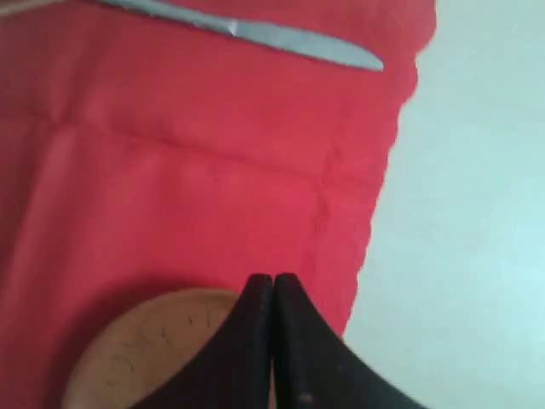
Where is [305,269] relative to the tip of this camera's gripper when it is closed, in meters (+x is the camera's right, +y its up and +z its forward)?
(0.020, -0.018, 0.144)

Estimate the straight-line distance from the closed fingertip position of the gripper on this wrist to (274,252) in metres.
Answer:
0.142

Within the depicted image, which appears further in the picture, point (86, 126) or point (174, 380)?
point (86, 126)

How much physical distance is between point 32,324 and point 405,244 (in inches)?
9.08

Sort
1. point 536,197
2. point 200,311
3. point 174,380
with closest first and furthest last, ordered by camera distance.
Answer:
point 174,380, point 200,311, point 536,197

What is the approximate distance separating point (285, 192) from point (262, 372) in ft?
0.645

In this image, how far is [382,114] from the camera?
27.5 centimetres

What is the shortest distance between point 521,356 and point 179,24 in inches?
12.24

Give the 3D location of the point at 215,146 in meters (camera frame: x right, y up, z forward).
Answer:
(-0.034, 0.026, 0.263)

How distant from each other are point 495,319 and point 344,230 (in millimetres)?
117

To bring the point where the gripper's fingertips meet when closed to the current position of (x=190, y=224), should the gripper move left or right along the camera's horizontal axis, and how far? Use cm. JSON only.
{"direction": "left", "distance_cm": 5.1}

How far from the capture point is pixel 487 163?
0.932 ft

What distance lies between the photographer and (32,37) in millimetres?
255

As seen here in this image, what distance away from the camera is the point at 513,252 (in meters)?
0.283

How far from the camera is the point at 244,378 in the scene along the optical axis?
0.225 ft

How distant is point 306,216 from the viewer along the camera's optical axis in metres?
0.266

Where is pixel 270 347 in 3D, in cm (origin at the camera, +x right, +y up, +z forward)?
(0.0, -3.7, 9.8)

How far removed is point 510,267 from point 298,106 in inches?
6.97

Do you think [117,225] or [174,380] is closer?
[174,380]

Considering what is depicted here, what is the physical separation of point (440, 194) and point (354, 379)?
0.767 ft

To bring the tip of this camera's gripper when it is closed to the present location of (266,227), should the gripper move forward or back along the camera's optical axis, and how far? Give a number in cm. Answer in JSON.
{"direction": "forward", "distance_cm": 14.2}

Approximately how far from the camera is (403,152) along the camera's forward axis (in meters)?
0.277

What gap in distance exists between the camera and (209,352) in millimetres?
78

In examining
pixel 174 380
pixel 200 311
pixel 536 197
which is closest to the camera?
pixel 174 380

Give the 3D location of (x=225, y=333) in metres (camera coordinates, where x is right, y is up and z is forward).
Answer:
(-0.009, -0.029, 0.084)

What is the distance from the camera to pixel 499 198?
28.4cm
